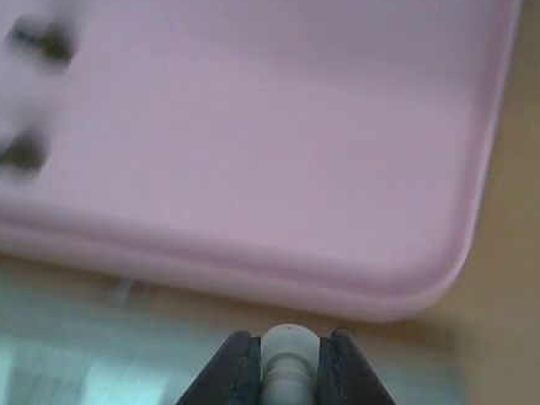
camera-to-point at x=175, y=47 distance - 19.7 centimeters
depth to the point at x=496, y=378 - 20.0 centimeters
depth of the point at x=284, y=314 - 20.2 centimeters
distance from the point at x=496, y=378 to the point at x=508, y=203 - 7.4 centimeters
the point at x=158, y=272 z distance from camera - 20.2 centimeters
